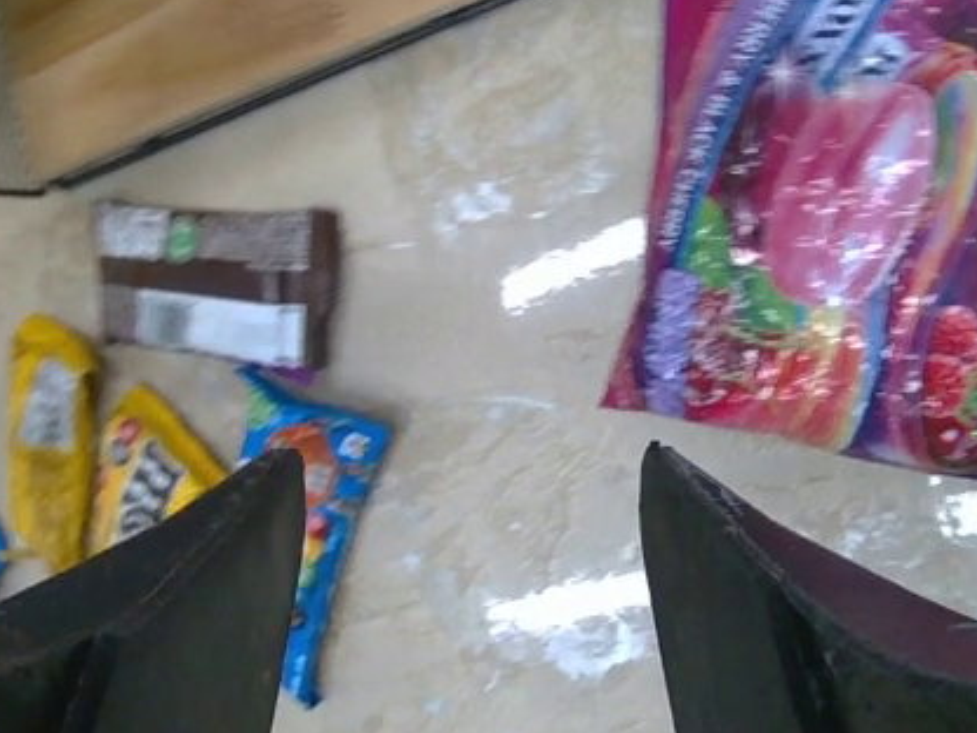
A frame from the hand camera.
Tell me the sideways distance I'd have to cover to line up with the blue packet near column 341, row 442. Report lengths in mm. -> left 46
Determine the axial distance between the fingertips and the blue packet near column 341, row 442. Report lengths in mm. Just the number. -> 101
